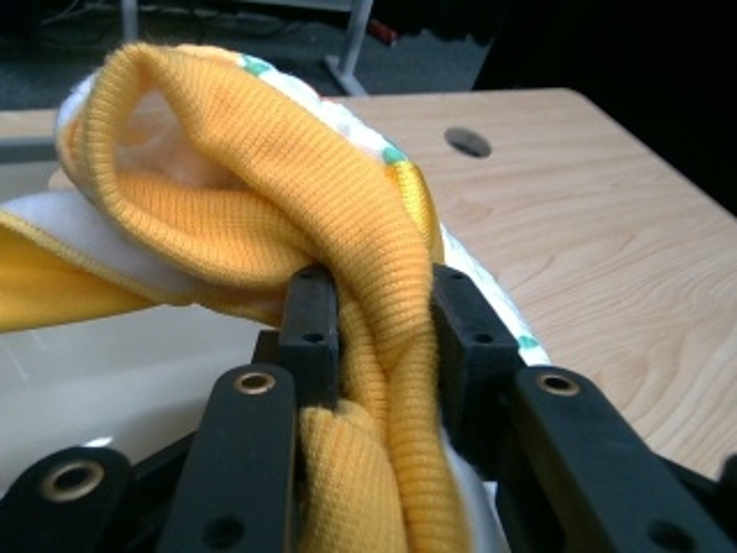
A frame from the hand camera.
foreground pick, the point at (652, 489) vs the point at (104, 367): The point at (652, 489)
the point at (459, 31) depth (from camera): 2.39 metres
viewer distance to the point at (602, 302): 0.40 metres
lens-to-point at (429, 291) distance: 0.09 metres
